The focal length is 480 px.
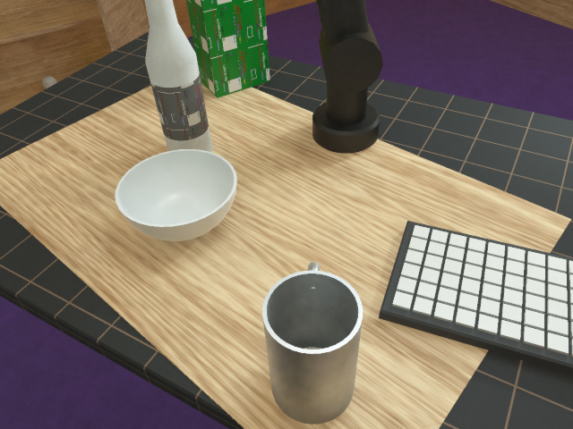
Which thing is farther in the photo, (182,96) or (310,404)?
(182,96)

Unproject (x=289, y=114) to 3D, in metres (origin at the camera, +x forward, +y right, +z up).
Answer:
(0.727, 0.005, 0.151)

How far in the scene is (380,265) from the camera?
1.656 ft

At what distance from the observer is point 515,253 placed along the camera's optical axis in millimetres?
488

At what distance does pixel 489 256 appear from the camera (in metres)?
0.486

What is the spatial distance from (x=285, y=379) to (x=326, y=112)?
0.402 metres

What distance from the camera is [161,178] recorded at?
1.912 feet

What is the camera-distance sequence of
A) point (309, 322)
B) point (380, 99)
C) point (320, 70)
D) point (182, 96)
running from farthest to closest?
1. point (320, 70)
2. point (380, 99)
3. point (182, 96)
4. point (309, 322)

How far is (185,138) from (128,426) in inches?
36.54

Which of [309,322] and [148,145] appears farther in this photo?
[148,145]

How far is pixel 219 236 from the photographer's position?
0.545 meters

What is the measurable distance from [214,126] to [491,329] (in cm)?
46.8

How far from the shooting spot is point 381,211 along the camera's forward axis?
565 millimetres

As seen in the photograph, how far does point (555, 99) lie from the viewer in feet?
7.514

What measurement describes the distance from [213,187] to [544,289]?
1.213 ft

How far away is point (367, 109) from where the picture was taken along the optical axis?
2.179ft

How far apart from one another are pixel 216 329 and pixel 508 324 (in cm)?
26.5

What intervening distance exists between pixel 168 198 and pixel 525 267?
1.317 feet

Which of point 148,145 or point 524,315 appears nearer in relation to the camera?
point 524,315

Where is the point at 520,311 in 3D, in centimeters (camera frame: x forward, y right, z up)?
(43.7, 21.2, -8.8)

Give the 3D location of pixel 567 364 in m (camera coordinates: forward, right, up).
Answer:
(0.402, 0.234, -0.125)

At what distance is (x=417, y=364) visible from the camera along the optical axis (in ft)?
1.383

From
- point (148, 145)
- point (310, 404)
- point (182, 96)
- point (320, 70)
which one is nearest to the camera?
point (310, 404)
